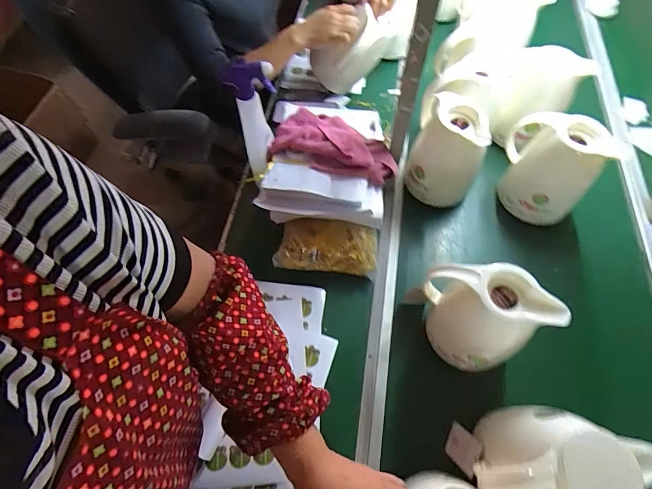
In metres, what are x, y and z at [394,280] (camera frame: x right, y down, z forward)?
(0.130, 0.067, 0.695)

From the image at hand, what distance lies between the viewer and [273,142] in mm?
678

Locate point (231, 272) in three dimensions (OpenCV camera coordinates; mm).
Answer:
(-97, 29, 377)

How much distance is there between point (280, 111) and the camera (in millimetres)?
781

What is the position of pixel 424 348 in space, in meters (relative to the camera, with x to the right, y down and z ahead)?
(0.180, 0.190, 0.669)

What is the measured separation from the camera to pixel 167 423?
30.5cm

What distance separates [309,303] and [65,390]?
1.543 feet

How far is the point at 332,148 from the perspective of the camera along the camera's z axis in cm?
64.2

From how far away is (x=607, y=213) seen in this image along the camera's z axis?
0.671 metres

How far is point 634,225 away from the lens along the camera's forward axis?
0.659 m

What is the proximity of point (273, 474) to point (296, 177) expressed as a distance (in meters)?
0.484

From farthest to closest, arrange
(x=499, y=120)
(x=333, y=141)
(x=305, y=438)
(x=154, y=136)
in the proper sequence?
(x=154, y=136), (x=499, y=120), (x=333, y=141), (x=305, y=438)

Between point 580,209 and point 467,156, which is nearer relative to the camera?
point 467,156

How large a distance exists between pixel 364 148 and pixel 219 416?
49.8 centimetres

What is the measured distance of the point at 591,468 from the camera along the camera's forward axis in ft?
1.313

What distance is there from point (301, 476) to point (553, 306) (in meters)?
0.386

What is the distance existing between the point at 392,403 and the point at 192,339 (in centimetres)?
44.6

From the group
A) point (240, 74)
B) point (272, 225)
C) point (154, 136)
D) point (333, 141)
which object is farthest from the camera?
point (272, 225)

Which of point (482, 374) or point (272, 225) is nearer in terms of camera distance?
point (482, 374)

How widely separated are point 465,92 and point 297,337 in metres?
0.537

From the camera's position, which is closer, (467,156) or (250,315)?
(250,315)

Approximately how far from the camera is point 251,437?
1.174ft

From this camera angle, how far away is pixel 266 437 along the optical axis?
0.353 meters
